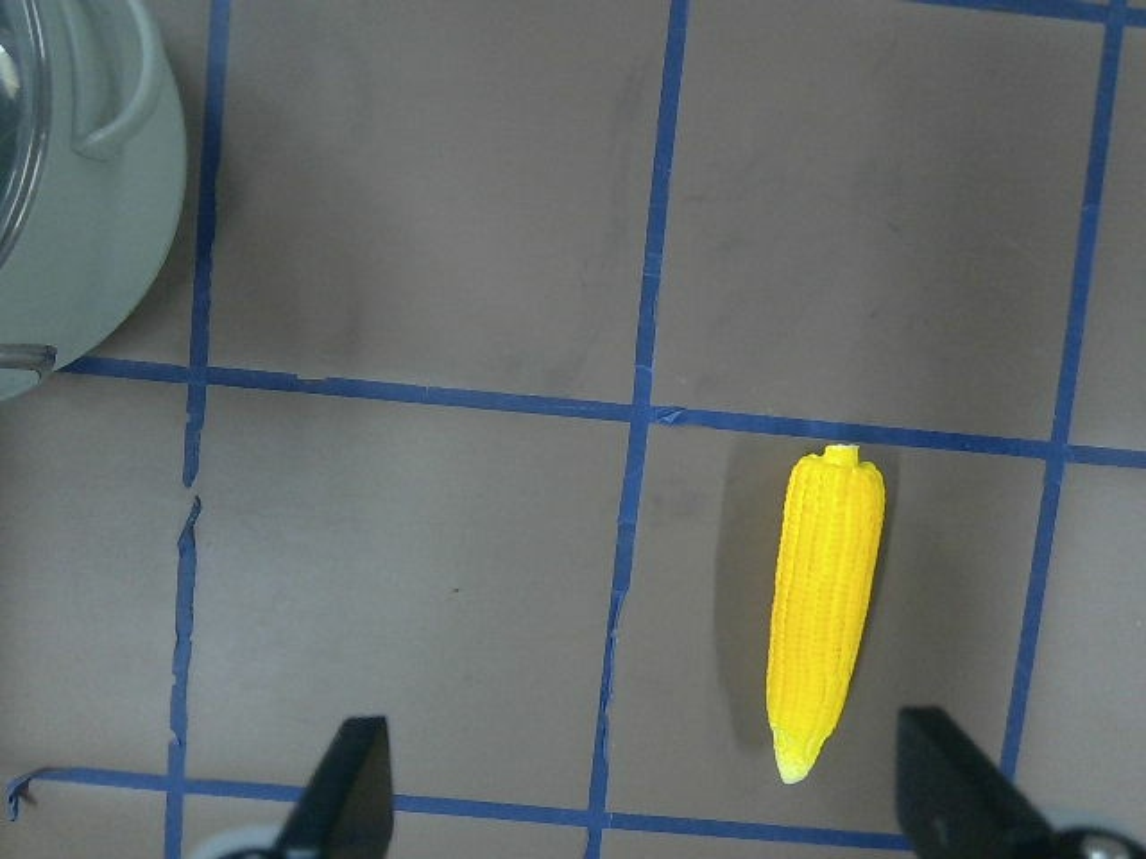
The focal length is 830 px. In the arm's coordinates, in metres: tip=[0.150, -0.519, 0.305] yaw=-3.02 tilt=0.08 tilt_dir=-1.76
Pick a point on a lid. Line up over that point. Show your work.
Lid: pixel (22, 36)
Spot straight below the gripper: (591, 519)
Error right in the image ≈ -0.212 m
Error up in the image ≈ 0.208 m
Image right, in the arm's axes = (cos(yaw), sin(yaw)) = (cos(-3.02), sin(-3.02)) = (-0.993, -0.121)
Image up, in the arm's axes = (-sin(yaw), cos(yaw)) = (0.121, -0.993)
Move = error right × image right + error up × image up = -0.212 × (-0.993, -0.121) + 0.208 × (0.121, -0.993) = (0.236, -0.181) m
New position = tip + move = (0.150, -0.519) + (0.236, -0.181) = (0.386, -0.700) m
Length of the move = √(0.236² + (-0.181)²) = 0.297 m
Already lined up (within 0.02 m)? 0.297 ≥ 0.02, so no
